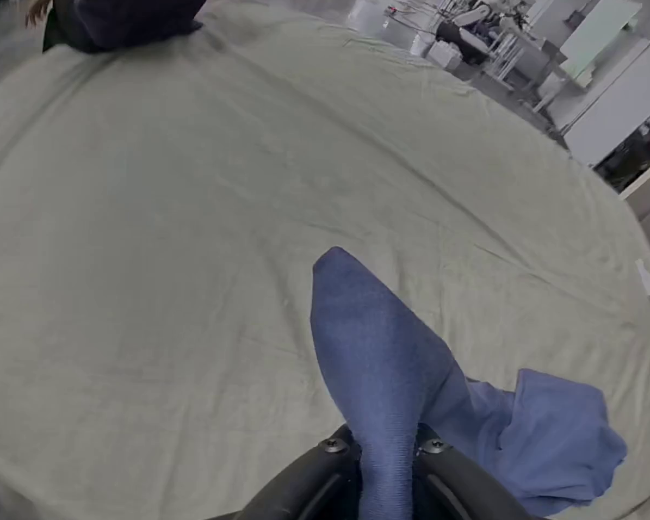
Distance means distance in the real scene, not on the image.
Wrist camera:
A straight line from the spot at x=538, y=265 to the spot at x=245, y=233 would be forty-three centimetres long.
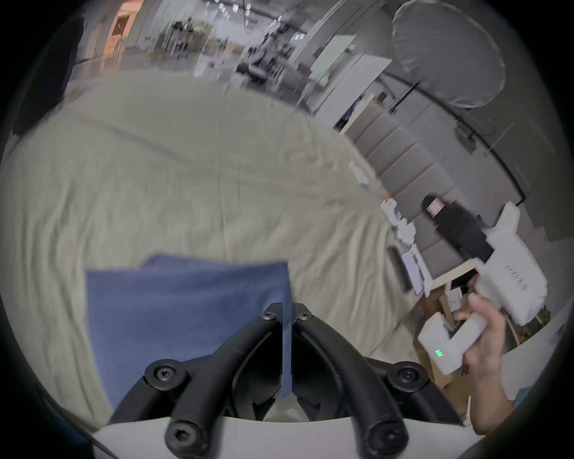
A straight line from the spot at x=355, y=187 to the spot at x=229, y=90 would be sixty-nine centimetres long.
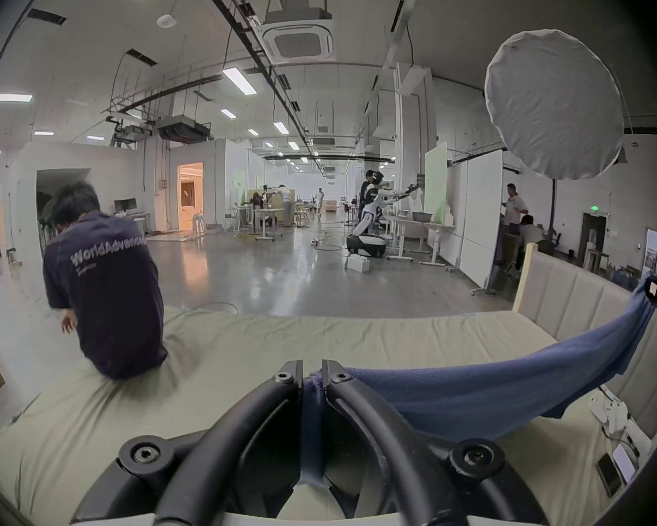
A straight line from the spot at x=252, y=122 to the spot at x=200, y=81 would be three hundred six centimetres long.
